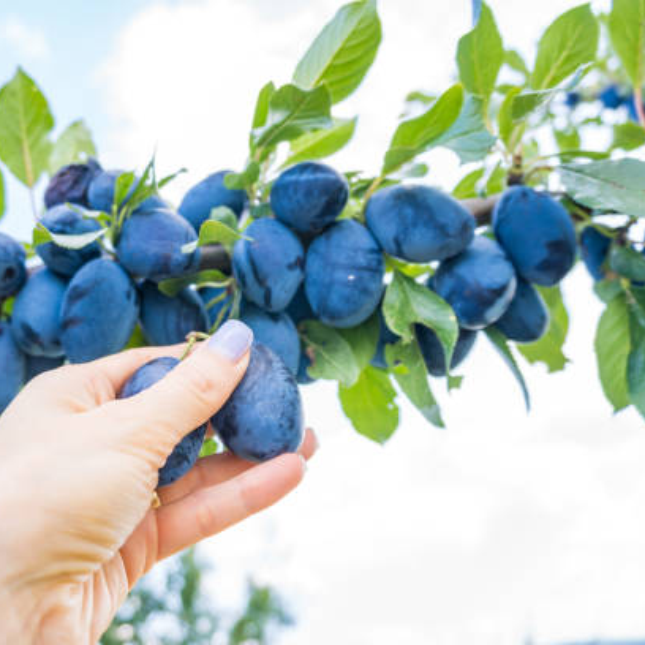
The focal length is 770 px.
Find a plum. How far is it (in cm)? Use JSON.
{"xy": [187, 441], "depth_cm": 27.4}
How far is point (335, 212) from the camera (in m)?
0.31
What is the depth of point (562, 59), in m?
0.36
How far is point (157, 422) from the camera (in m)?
0.26
